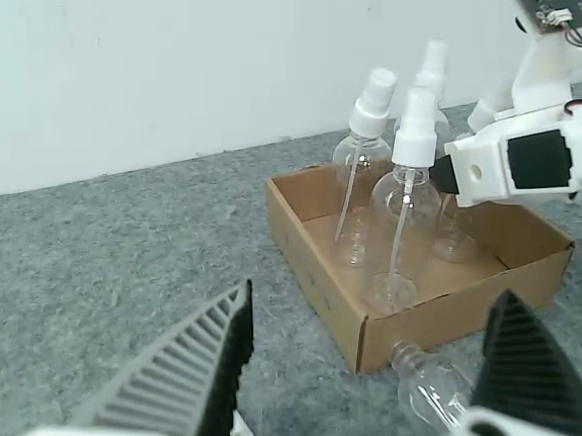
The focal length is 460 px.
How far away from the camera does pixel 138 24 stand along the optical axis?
16.34 inches

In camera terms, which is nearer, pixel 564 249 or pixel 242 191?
pixel 564 249

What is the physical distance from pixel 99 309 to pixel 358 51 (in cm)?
36.2

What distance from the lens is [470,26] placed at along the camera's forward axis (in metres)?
0.517

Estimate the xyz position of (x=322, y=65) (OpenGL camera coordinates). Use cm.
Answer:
(3.4, 16.5, -49.2)

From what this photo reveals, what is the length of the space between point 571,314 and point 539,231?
0.221 ft

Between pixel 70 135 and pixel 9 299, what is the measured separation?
0.173m

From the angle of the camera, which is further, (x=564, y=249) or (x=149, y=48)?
(x=149, y=48)

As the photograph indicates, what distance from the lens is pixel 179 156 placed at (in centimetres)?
51.1

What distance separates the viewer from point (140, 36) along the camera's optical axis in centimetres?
42.2

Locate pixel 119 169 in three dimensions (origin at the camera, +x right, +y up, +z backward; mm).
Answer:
(-184, 52, -498)

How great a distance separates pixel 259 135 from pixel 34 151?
228 millimetres

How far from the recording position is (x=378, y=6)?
471 millimetres

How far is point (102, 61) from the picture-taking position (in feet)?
1.397

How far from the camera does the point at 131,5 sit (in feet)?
1.326

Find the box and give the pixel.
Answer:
(313, 262)

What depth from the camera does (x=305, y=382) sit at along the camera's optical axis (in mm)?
304
